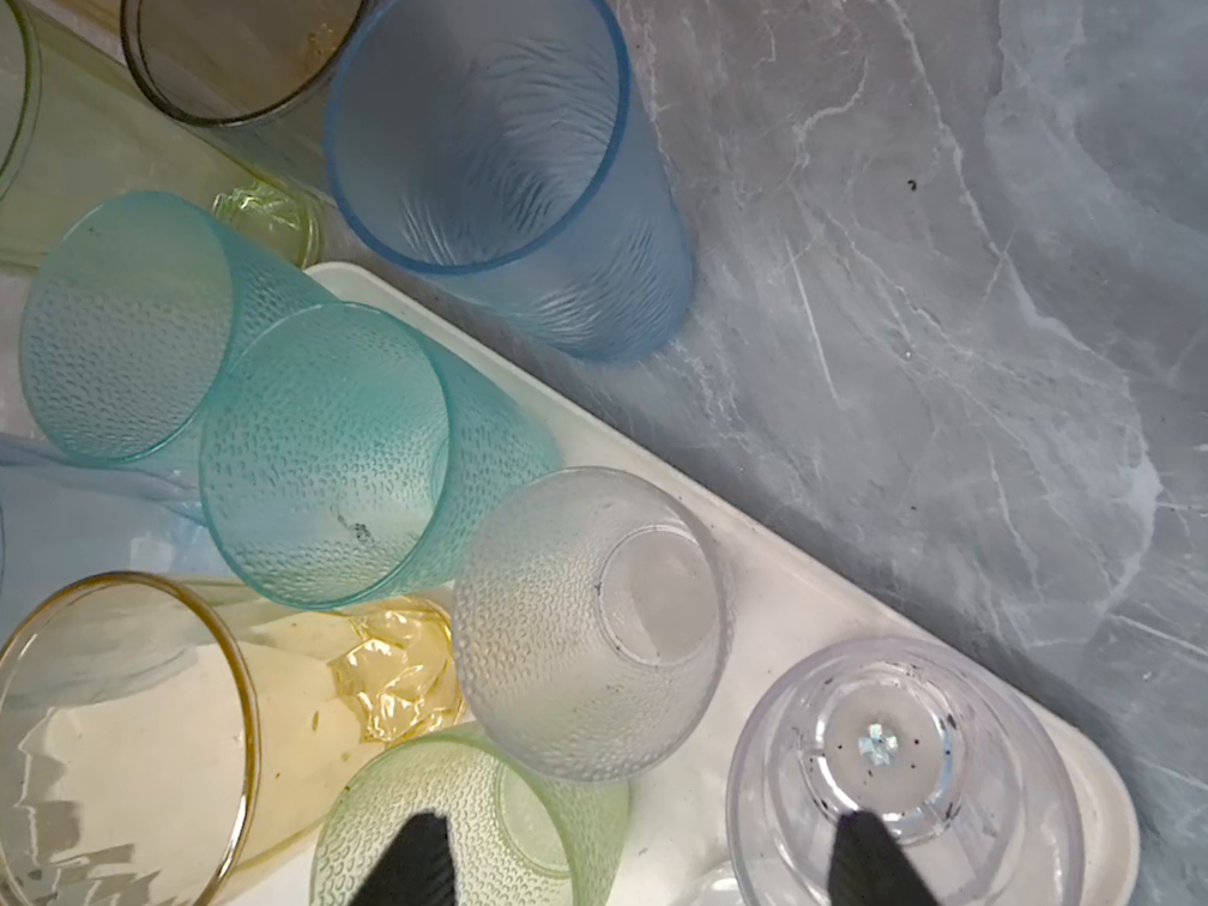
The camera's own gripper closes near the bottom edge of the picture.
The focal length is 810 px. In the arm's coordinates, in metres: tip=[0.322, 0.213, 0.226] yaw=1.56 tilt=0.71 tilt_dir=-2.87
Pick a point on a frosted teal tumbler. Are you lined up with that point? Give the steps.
Frosted teal tumbler: pixel (366, 444)
Going straight down, the gripper lands at: (754, 699)
Error right in the picture ≈ -0.099 m
Error up in the picture ≈ 0.062 m
Picture right, in the arm's axes = (cos(yaw), sin(yaw)) = (cos(1.56), sin(1.56)) = (0.011, 1.000)
Picture up, in the arm's axes = (-sin(yaw), cos(yaw)) = (-1.000, 0.011)
Move = error right × picture right + error up × picture up = -0.099 × (0.011, 1.000) + 0.062 × (-1.000, 0.011) = (-0.063, -0.098) m
Target = tip + move = (0.322, 0.213) + (-0.063, -0.098) = (0.259, 0.115) m
Distance to move = √((-0.063)² + (-0.098)²) = 0.117 m
Lined up (within 0.02 m)? 0.117 ≥ 0.02, so no
